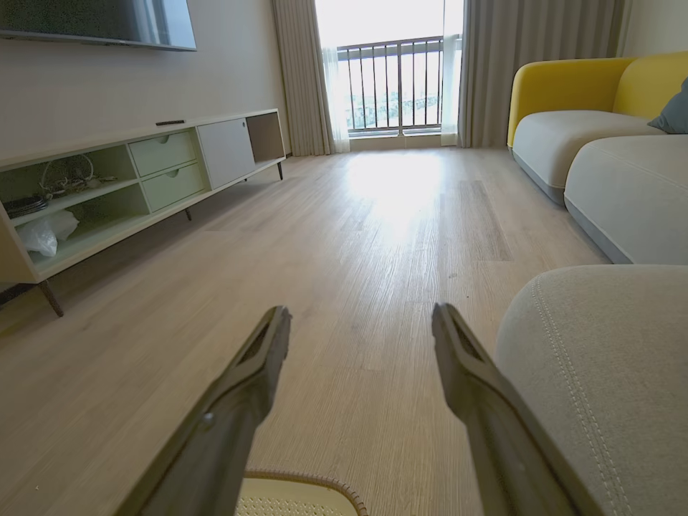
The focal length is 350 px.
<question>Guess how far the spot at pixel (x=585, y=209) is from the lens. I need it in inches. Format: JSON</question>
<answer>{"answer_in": 47.7}</answer>
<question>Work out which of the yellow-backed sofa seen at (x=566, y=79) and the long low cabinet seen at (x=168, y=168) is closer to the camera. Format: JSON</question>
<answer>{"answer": "long low cabinet"}</answer>
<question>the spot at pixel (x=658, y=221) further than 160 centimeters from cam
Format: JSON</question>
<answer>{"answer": false}</answer>
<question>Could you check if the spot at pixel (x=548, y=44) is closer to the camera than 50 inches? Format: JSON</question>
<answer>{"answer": false}</answer>
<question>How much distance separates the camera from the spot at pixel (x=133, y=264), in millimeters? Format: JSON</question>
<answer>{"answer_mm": 1542}</answer>
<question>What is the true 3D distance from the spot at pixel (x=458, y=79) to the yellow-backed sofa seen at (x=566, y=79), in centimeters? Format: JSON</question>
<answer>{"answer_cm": 110.3}</answer>
